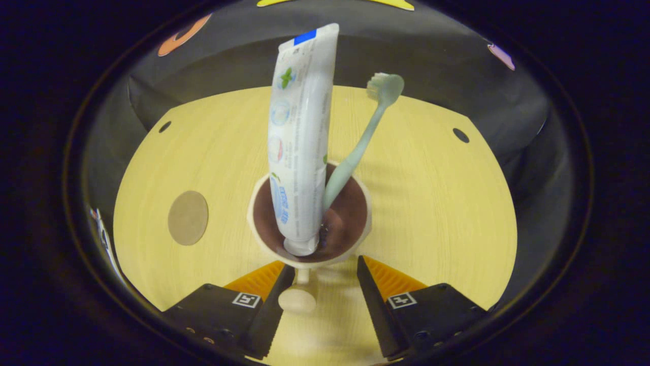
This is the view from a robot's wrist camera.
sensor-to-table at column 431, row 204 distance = 207 millimeters.
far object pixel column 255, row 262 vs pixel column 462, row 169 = Pixel column 462, row 169.
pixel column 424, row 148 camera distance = 251 millimeters.
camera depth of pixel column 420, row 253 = 177 millimeters.
